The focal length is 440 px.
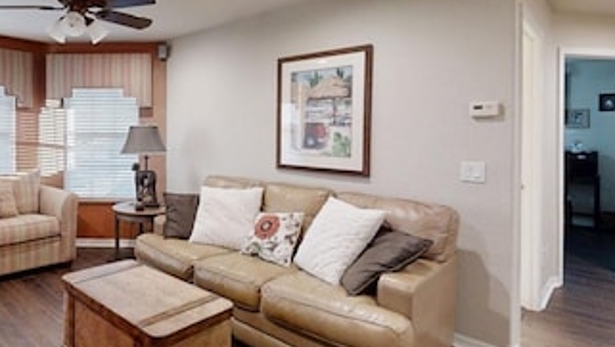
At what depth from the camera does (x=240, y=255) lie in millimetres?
3060

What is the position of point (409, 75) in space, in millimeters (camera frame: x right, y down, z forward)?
(613, -663, 3122)

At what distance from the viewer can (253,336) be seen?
2.65 m

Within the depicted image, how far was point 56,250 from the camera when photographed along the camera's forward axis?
3.76 m

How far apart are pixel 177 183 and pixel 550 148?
3.37 meters

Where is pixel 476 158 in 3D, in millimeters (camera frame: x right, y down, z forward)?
(926, -110, 2941)

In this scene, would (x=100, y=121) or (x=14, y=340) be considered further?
(x=100, y=121)

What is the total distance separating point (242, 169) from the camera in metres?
4.08

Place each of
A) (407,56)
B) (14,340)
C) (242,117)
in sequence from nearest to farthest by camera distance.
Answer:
1. (14,340)
2. (407,56)
3. (242,117)

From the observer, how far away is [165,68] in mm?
4612

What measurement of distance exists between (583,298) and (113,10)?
426 centimetres

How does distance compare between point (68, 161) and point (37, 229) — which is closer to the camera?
point (37, 229)

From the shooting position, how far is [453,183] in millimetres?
3034

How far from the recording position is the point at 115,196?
4.66 m

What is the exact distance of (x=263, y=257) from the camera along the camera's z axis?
3.01 m

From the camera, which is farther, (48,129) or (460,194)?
(48,129)

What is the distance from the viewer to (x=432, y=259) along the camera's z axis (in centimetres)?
279

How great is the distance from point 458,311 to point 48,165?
4.10m

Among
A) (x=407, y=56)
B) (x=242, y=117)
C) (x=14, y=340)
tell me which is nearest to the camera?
(x=14, y=340)

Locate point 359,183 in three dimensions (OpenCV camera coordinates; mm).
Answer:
(313, 56, 3388)

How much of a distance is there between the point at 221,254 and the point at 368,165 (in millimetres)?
1220

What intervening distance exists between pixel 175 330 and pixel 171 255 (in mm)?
1296

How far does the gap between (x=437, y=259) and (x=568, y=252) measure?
3672 mm
